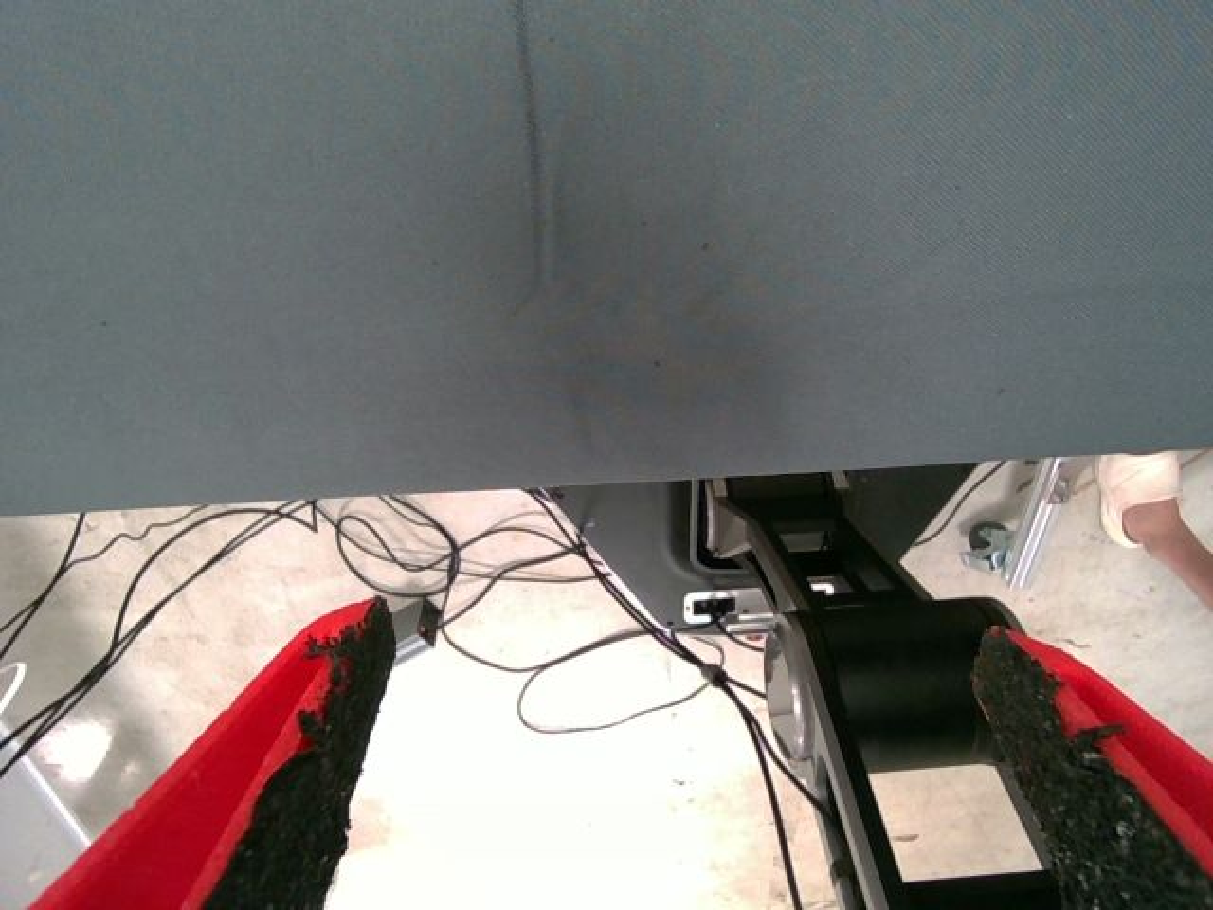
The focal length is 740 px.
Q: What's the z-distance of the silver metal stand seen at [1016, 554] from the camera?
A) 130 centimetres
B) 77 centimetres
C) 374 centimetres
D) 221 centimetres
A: A
